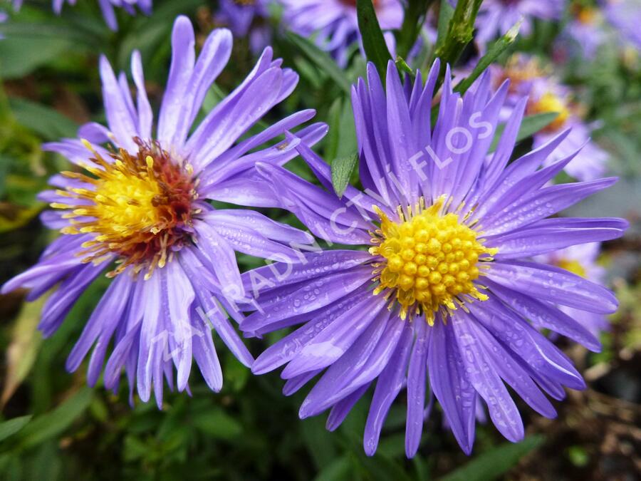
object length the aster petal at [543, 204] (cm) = 1.3
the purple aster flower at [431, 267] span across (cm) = 3.6
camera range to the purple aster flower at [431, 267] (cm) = 7.5
